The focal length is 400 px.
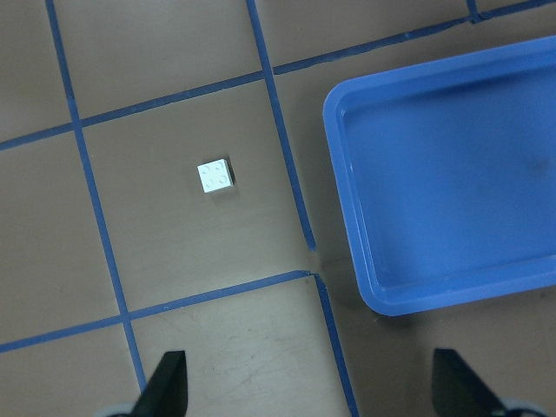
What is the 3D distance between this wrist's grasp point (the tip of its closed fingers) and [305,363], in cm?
34.5

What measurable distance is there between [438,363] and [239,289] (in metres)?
0.364

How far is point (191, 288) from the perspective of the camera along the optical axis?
48.9 centimetres

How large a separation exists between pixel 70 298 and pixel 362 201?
377mm

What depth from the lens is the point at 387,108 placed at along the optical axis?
47.0cm

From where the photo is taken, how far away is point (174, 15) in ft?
1.599

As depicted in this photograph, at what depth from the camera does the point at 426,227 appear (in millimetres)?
469

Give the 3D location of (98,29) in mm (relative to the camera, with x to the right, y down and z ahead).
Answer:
(-225, -220, 493)

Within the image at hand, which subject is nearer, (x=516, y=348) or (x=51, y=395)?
(x=516, y=348)

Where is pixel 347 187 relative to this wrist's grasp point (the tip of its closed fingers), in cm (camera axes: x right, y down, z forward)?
(6.1, -8.1, 28.3)

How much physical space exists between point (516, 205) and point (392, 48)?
232 mm

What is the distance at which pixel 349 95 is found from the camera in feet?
1.477

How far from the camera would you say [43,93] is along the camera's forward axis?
0.497 metres

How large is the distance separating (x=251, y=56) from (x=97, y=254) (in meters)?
0.307

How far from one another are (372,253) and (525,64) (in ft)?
0.905

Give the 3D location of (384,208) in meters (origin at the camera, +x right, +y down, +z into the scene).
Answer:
(0.120, 0.001, 0.471)

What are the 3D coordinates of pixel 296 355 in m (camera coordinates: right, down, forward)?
(0.018, 0.177, 0.481)

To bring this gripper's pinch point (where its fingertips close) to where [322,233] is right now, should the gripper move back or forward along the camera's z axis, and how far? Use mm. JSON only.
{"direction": "forward", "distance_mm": 318}

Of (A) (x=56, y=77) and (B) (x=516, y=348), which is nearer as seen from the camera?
(B) (x=516, y=348)

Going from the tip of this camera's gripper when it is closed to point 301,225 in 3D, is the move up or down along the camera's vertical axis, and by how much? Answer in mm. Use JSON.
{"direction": "up", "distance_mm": 38}

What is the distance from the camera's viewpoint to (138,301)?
49.3 centimetres

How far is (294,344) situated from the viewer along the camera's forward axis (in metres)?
0.481

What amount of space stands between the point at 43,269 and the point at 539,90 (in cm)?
63.0

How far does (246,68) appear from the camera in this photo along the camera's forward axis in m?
0.483
